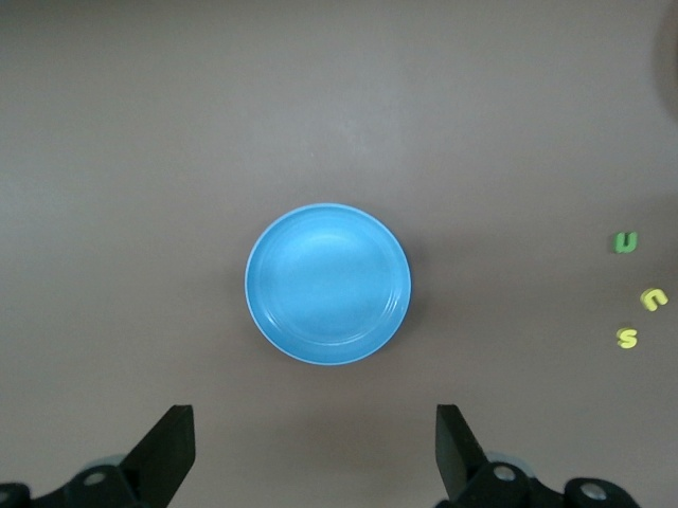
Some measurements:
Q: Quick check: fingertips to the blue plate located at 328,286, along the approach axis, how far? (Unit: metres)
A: 0.343 metres.
